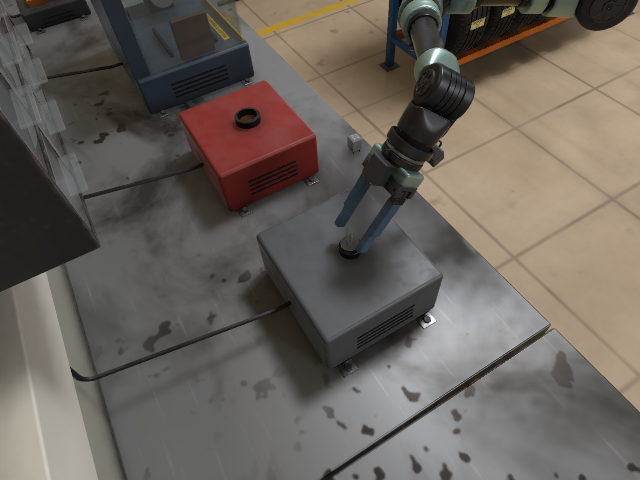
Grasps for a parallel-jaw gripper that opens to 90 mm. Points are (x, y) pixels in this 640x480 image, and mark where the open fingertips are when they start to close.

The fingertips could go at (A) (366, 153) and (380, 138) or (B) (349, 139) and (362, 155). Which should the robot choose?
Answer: B

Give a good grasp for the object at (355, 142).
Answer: [[342, 150], [365, 146]]

